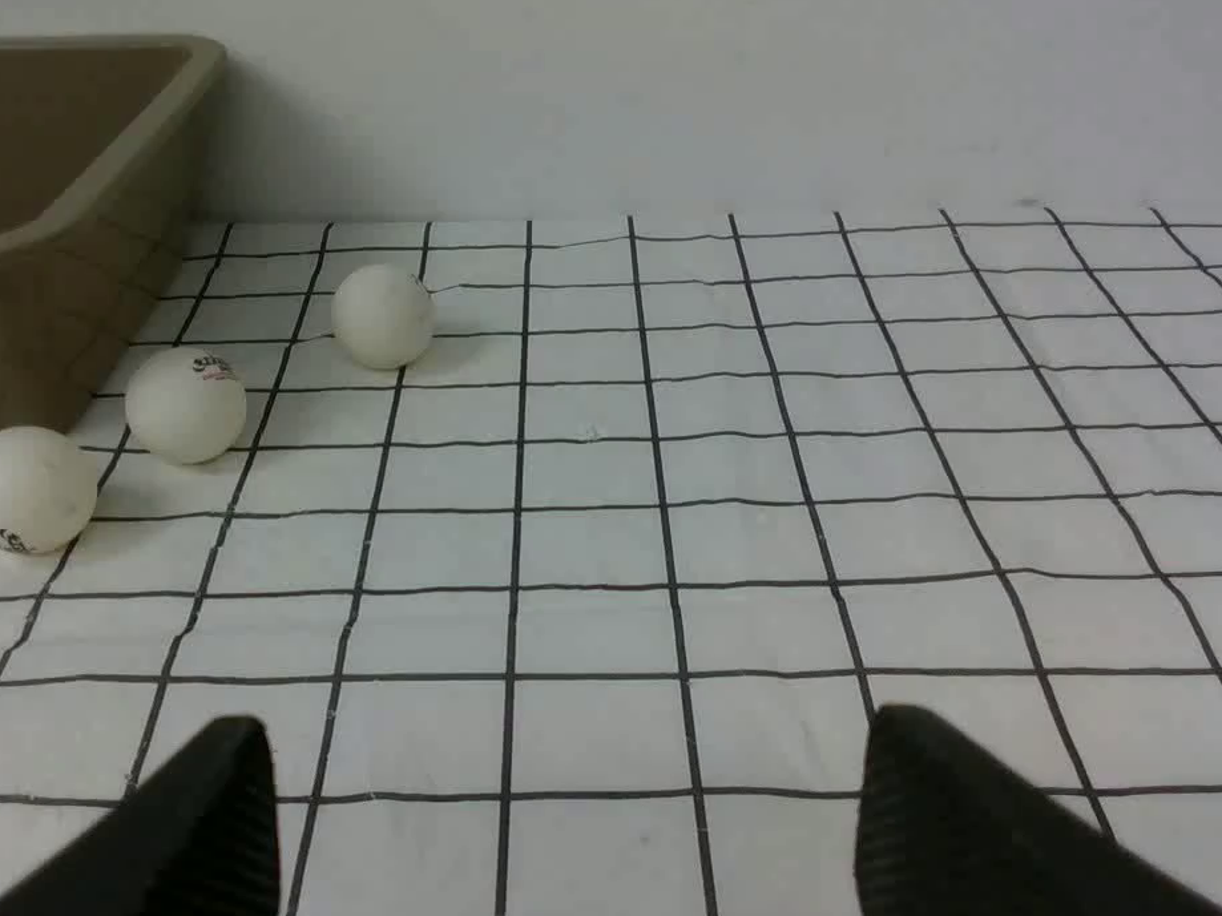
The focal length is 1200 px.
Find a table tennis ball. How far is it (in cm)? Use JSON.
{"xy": [379, 303], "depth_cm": 45.2}
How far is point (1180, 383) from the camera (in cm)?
43.6
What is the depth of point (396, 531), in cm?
38.8
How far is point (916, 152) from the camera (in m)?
0.551
